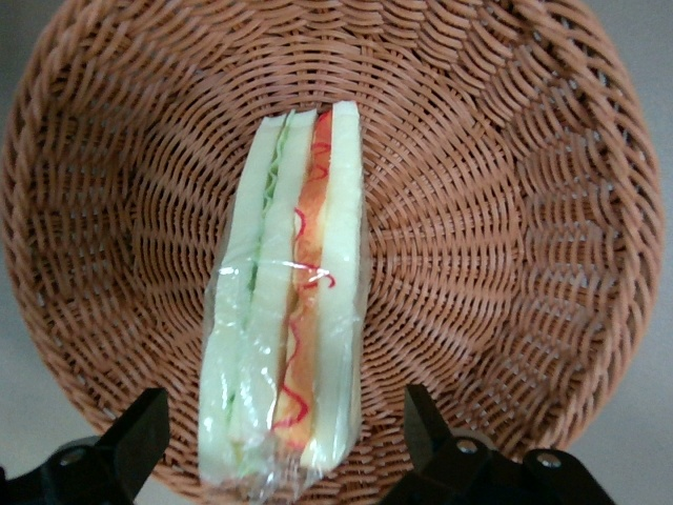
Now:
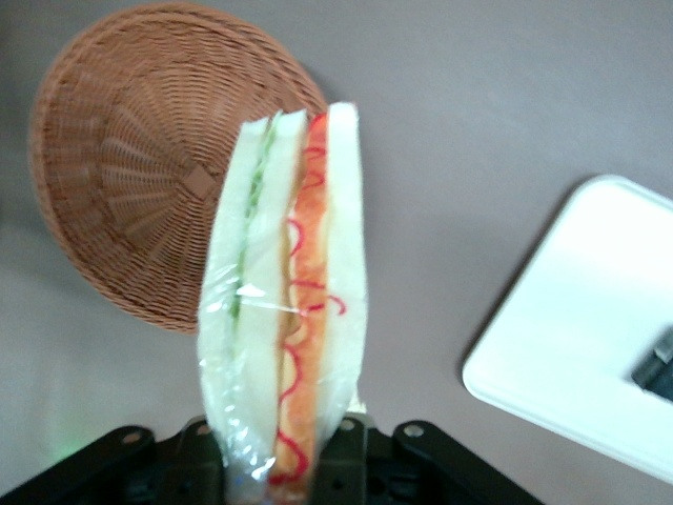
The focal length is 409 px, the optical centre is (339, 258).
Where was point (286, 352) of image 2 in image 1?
moved
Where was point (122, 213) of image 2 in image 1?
[148, 257]
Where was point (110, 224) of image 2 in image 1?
[125, 271]
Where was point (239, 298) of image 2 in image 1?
moved
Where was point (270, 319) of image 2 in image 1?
moved
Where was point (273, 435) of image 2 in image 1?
moved
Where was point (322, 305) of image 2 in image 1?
moved
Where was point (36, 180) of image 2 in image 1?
[6, 169]
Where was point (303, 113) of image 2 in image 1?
moved
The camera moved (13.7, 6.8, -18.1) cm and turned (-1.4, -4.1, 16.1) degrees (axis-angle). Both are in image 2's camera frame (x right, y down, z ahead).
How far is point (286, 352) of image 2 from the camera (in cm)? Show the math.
Same point in image 1: it moved, so can't triangulate
Depth by eye ≈ 11.0 cm
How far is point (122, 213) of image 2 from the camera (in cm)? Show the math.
Same point in image 1: (148, 257)
Lens distortion: small
With the camera's turn undone = (148, 257) rotated by (1.4, 4.1, -16.1) degrees = (188, 295)
Disparity in y = 295 - 213 = 82 px
Pixels from centre = 295 - 258 = 37 px
Depth = (focal length * move down - pixels from centre * move ahead) / disparity = (409 * 6.8 - 37 * (-18.1)) / 82 = (2781.2 - (-669.7)) / 82 = 3450.9 / 82 = 42.1 cm
